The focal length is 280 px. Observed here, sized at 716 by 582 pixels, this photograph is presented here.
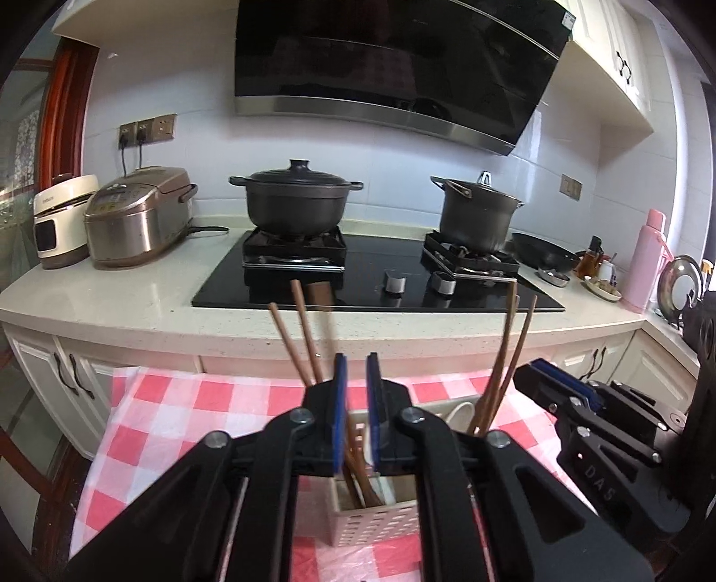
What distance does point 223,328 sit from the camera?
35.4cm

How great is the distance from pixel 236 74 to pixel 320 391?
0.80 metres

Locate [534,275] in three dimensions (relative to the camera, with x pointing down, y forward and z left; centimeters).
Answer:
(-6.5, 77.8, -58.6)

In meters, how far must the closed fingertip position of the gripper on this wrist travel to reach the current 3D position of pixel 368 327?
0.28

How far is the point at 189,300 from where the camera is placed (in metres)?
0.40

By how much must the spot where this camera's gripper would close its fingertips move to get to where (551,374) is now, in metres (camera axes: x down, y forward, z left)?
(0.014, 0.003, -0.119)

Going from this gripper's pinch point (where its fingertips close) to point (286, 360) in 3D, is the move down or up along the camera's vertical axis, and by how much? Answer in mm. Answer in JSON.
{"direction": "down", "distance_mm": 61}

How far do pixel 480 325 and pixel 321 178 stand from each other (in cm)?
41.1

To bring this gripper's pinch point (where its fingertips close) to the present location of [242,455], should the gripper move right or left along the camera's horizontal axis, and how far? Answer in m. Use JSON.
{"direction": "left", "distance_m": 0.033}

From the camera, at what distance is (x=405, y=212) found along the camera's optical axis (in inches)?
36.38

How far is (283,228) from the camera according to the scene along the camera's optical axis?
1.742ft

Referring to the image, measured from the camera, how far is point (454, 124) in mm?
697

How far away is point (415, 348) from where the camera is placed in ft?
1.31

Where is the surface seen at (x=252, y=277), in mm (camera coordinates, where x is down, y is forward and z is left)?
(-32, 495, 197)

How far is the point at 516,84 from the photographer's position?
21.52 inches

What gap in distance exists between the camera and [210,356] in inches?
13.81

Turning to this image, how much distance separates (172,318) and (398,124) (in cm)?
76.7

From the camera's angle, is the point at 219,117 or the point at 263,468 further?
the point at 219,117

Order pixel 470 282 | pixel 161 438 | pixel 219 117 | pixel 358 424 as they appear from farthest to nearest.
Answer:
pixel 219 117, pixel 470 282, pixel 161 438, pixel 358 424

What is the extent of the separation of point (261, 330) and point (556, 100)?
1437 mm

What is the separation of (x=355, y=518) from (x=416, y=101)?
2.864 ft

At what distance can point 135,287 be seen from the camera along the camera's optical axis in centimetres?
41.5

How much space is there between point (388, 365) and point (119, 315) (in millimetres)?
457

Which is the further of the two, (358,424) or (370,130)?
(370,130)

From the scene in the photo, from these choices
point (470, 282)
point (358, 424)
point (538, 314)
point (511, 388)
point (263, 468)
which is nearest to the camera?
point (263, 468)

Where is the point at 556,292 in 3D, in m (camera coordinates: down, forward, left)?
(-0.006, 0.659, -0.583)
